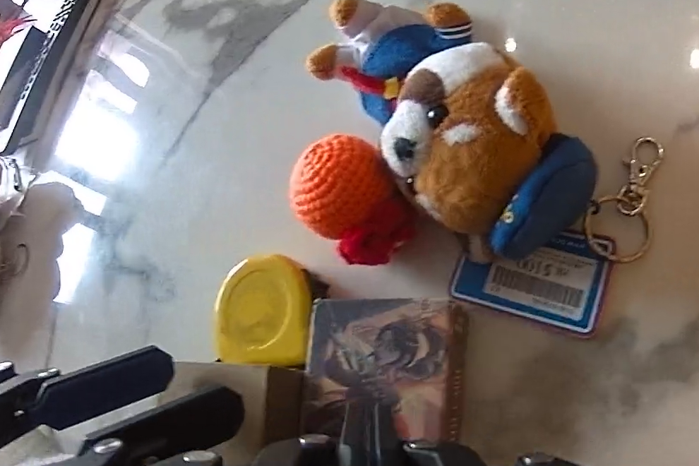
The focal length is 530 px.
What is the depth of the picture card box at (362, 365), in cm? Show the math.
Actual size ≈ 5.9 cm
Opposite edges: (306, 362), (461, 371)
Apparent size = √((461 − 306)² + (371 − 362)²) = 155 px
Depth = focal length × actual size / apparent size = 530 × 5.9 / 155 = 20.2 cm
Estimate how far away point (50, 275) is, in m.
0.35
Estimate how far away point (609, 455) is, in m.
0.17
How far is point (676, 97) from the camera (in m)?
0.19
